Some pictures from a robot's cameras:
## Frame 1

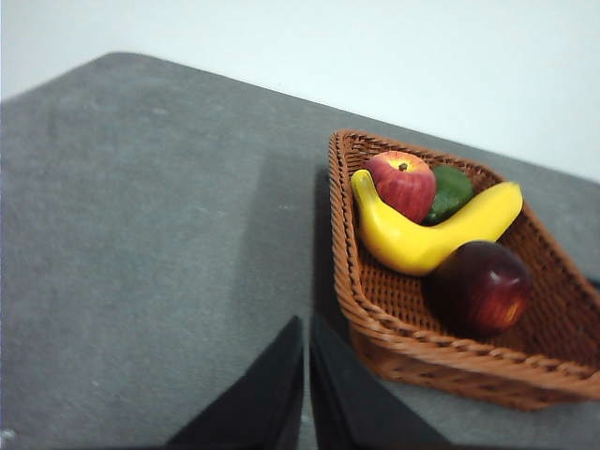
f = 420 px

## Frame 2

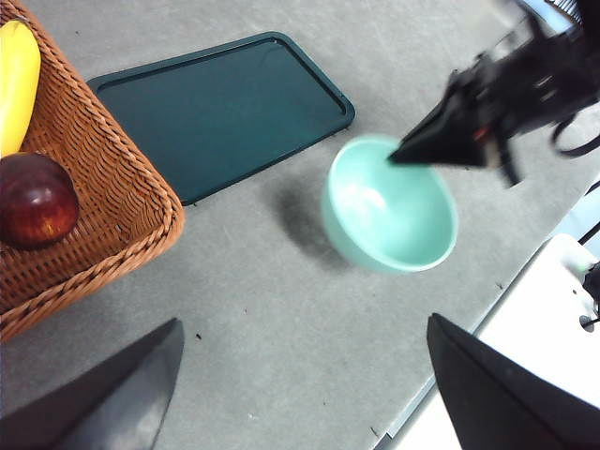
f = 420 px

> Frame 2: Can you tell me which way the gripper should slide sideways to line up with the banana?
Left.
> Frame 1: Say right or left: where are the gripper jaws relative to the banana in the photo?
Left.
